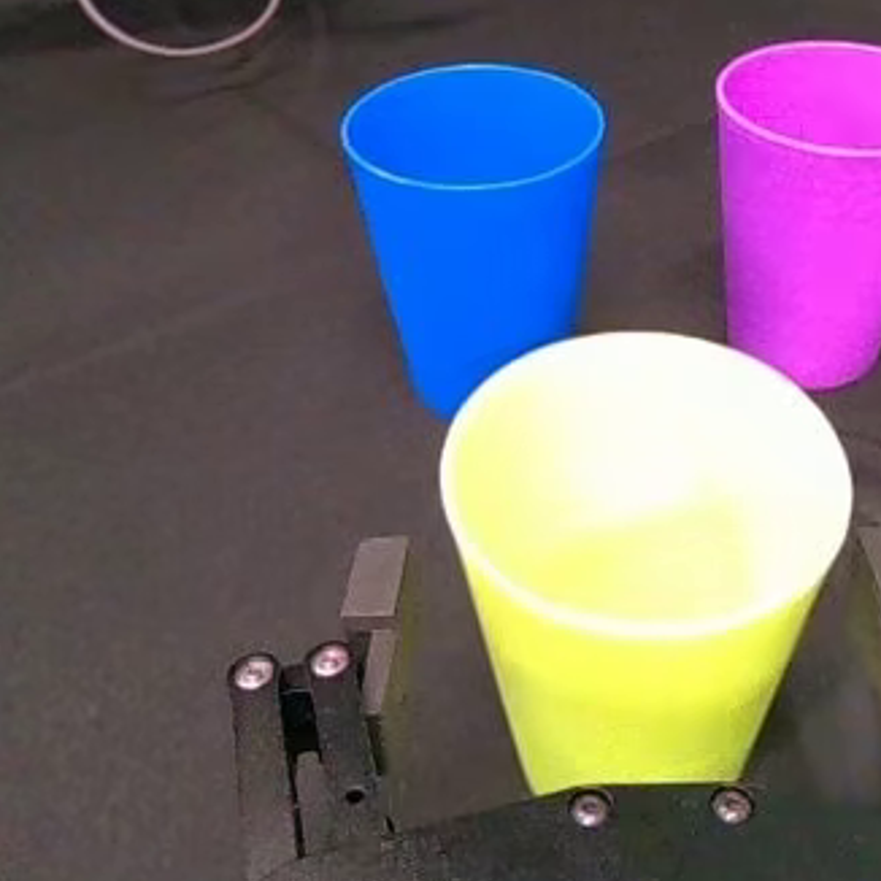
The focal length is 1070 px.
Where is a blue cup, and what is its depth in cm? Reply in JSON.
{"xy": [474, 236], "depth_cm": 24.1}
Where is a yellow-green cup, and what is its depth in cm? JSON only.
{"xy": [644, 585], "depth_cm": 20.3}
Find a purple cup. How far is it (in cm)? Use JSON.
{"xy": [839, 204], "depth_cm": 25.4}
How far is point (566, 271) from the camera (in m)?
0.264
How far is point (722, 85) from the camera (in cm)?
27.6
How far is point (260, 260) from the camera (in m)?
0.354
